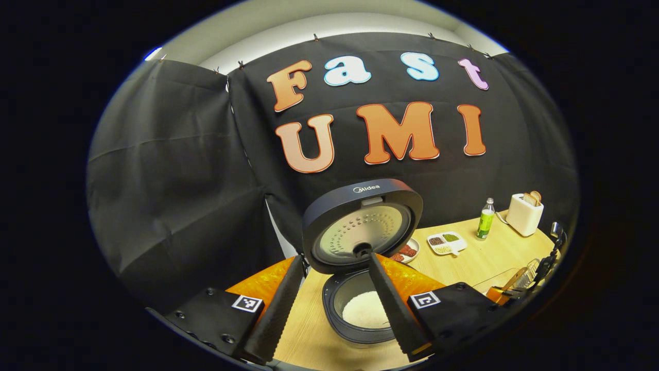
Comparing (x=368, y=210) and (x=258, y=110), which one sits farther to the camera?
(x=258, y=110)

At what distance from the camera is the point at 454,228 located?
610 millimetres

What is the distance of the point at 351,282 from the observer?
325 millimetres

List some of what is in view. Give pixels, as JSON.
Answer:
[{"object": "rice cooker", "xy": [360, 330]}]

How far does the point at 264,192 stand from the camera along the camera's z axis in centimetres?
99.4

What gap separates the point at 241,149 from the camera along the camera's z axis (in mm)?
880

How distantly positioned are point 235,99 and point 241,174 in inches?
23.75

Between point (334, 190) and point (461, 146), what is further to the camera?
point (461, 146)

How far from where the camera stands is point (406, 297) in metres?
0.068

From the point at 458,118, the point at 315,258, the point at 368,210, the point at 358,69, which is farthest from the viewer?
the point at 358,69

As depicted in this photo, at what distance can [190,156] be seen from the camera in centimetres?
51.3

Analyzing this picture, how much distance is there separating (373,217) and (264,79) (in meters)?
1.078

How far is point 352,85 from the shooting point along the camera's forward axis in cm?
65.1

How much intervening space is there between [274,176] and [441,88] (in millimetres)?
1087

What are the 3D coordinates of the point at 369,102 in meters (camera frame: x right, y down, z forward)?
(0.185, -0.441, 0.651)

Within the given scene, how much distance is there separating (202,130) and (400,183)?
88.5cm

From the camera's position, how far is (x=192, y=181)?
0.510m

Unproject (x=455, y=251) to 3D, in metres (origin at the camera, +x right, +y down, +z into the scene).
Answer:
(0.479, 0.280, 0.445)
